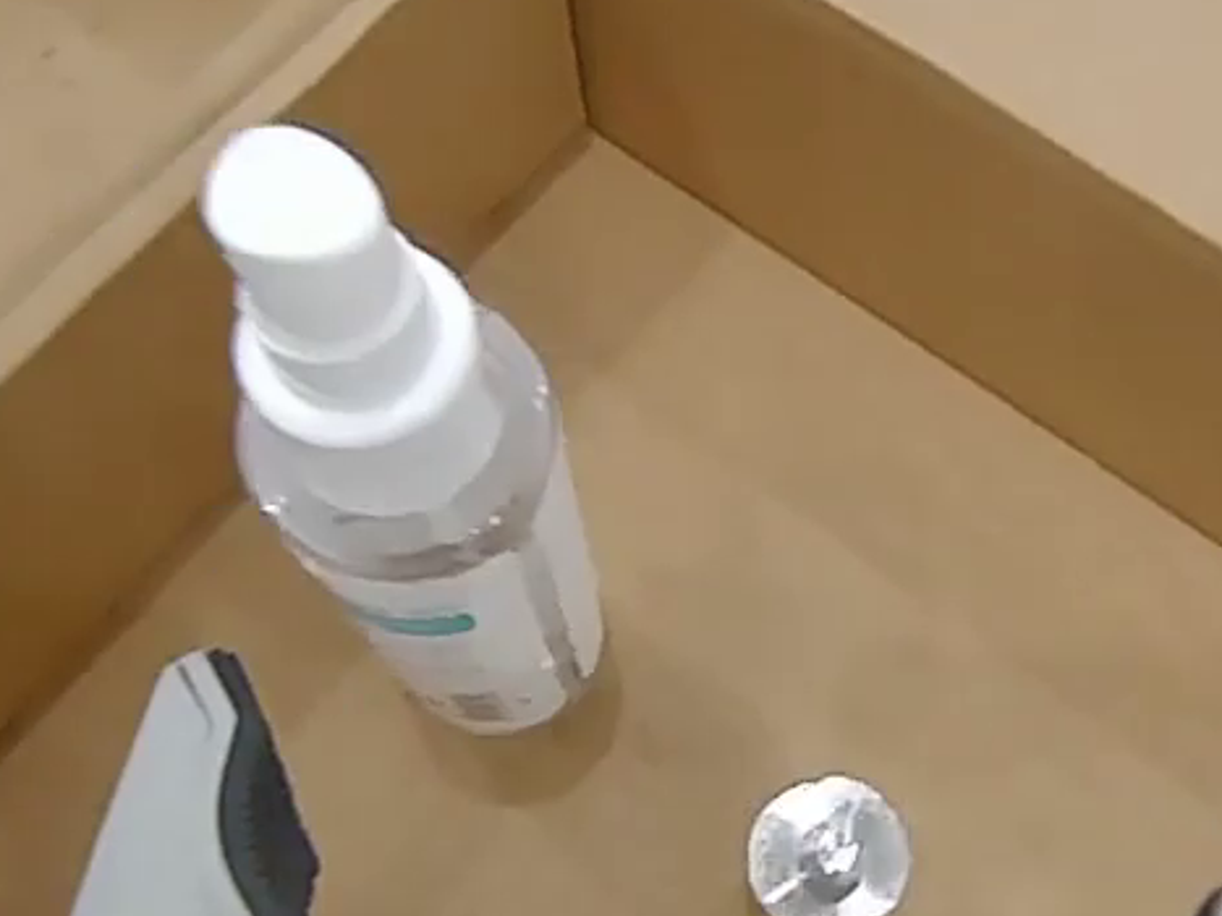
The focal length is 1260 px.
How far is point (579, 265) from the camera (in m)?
0.270
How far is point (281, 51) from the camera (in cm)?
20.7
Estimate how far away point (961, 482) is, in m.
0.258
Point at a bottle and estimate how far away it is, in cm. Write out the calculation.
Location: (396, 417)
Edges: (279, 524), (513, 327)
Size in the image = sqrt((513 - 279)^2 + (524 - 327)^2) = 306 px
Real size: about 3.6 cm
Distance = focal length * real size / size in the image = 1260 * 3.6 / 306 = 14.8 cm
